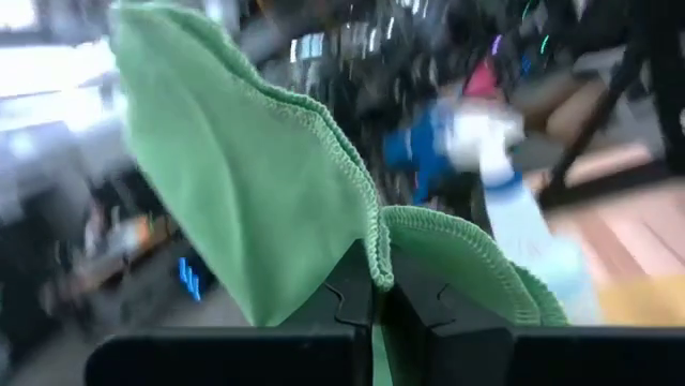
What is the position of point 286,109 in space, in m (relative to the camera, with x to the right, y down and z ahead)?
(-0.017, -0.025, 0.100)

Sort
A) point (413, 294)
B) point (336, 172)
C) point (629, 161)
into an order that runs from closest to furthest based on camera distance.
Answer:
point (413, 294) → point (336, 172) → point (629, 161)

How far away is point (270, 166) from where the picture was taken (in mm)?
108

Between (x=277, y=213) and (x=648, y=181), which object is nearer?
(x=277, y=213)

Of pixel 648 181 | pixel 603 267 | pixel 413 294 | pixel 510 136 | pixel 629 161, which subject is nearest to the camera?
pixel 413 294

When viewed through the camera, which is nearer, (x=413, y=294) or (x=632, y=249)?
(x=413, y=294)

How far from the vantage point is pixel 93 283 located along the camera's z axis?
3.17 m

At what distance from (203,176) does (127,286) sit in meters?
3.82

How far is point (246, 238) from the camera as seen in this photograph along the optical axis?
115mm

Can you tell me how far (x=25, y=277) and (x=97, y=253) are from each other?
584 millimetres

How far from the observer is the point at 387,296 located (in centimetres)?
8.3

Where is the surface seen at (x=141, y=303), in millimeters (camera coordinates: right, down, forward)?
(-1935, 1025, 3282)

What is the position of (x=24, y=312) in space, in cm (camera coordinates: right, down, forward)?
(-282.9, 102.3, 303.2)

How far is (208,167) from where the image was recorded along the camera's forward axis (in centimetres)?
11.4

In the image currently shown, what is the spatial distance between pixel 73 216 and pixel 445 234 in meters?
4.19

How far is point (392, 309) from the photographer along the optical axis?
0.08 metres

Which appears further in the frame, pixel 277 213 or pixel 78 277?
pixel 78 277

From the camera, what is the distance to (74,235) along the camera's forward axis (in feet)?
10.85

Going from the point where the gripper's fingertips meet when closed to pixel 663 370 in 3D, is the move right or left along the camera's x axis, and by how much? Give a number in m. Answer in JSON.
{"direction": "right", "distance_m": 0.023}

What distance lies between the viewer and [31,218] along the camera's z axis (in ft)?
10.39

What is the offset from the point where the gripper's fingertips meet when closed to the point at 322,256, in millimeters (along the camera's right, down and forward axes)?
(-17, 1, 4)

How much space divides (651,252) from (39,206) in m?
4.27

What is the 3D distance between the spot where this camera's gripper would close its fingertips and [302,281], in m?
0.03

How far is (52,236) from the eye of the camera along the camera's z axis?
3.23 m

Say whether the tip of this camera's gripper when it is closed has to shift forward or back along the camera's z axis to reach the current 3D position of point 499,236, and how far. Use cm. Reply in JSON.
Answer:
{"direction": "forward", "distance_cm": 20.8}

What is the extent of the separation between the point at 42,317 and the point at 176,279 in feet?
3.66
